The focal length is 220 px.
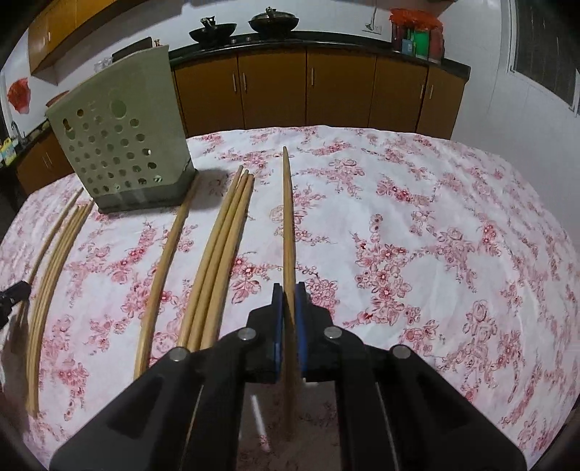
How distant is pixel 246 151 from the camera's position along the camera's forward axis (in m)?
0.25

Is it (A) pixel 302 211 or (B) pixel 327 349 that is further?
(A) pixel 302 211

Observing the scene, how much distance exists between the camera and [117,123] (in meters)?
0.12

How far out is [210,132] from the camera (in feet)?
4.07

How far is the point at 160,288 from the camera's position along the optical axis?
5.20 inches

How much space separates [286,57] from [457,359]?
4.437 feet

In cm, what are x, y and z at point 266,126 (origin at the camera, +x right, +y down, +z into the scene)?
(-13.5, -68.3, 125.8)

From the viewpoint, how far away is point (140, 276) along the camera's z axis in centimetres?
14.0

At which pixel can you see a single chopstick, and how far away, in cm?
(163, 275), 13.9 cm

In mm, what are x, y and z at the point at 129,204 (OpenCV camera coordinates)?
(-164, -33, 186)

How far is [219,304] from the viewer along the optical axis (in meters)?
0.13

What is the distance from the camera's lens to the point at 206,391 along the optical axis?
45 millimetres

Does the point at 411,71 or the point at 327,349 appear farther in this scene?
the point at 411,71

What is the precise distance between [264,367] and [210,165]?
0.23 m

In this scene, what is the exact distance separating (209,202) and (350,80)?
1.30 metres

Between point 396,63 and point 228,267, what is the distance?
149.0 cm

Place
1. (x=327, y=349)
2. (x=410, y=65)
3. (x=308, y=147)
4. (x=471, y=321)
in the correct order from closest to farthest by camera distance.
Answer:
(x=327, y=349), (x=471, y=321), (x=308, y=147), (x=410, y=65)

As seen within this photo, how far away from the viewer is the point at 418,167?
23.7cm
